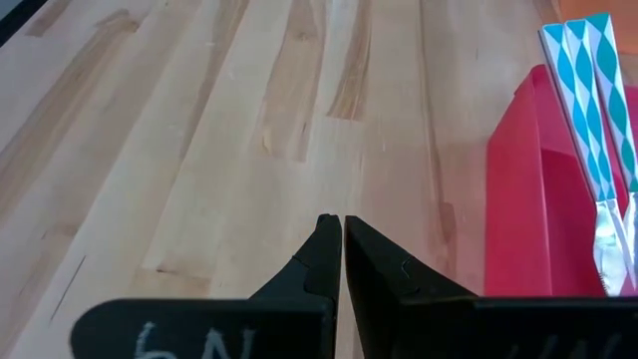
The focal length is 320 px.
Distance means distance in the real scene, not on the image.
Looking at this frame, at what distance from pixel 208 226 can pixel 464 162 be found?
0.643 feet

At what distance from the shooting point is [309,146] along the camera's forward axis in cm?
25.0

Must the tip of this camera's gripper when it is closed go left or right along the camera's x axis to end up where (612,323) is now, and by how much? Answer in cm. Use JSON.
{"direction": "right", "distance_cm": 2.2}

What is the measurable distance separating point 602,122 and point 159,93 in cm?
32.0

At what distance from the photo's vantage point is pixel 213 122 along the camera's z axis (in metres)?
0.254

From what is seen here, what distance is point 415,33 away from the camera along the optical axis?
1.104ft

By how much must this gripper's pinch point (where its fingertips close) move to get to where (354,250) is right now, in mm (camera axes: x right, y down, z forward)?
(0, 2, -20)

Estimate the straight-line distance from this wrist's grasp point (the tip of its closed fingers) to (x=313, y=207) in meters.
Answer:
0.115

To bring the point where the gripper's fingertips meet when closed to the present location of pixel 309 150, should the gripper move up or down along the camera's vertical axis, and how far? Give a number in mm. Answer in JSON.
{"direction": "up", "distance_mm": 39}

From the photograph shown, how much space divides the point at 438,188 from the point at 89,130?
0.263 m

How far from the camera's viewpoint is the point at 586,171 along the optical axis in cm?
19.9

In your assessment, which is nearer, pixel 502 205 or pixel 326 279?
pixel 326 279

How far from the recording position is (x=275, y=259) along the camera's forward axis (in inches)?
7.97

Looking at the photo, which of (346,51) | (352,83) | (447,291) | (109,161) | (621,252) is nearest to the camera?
(447,291)

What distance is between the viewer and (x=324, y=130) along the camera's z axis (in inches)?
10.21

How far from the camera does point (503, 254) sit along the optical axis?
187 mm

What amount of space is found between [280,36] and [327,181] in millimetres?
168

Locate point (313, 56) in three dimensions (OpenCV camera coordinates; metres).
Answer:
(-0.004, -0.113, 0.304)

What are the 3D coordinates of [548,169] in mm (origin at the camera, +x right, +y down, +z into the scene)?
(183, -6, 254)

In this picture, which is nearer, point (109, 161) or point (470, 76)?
point (109, 161)

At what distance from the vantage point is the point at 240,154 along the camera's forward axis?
24.0 cm

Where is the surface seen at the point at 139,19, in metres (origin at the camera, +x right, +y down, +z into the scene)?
(-0.173, -0.153, 0.311)

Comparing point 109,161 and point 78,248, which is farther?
point 109,161

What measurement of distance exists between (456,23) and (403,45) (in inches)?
3.15

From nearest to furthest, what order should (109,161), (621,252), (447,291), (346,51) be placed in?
(447,291), (621,252), (109,161), (346,51)

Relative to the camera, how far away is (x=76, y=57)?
27.8 cm

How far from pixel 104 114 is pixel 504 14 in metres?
0.423
